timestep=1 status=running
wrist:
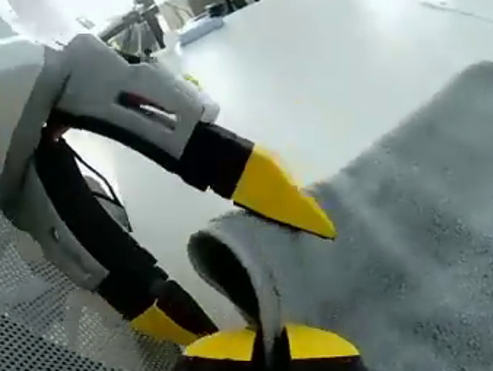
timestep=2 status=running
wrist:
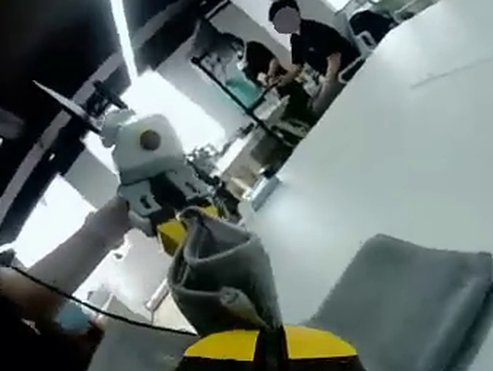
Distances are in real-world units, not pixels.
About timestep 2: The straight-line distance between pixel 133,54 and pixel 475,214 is 441.7 cm.
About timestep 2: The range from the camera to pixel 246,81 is 209.4 cm.
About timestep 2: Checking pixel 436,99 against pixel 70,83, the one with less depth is pixel 436,99.
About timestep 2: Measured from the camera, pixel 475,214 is 23.7 cm away.
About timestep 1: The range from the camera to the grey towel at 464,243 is 14.7 cm.
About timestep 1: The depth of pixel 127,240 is 12.7 cm.
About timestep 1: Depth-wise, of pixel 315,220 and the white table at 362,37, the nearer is pixel 315,220.
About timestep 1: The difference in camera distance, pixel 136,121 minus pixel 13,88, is 3.9 cm.
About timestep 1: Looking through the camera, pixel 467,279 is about 13.4 cm away.
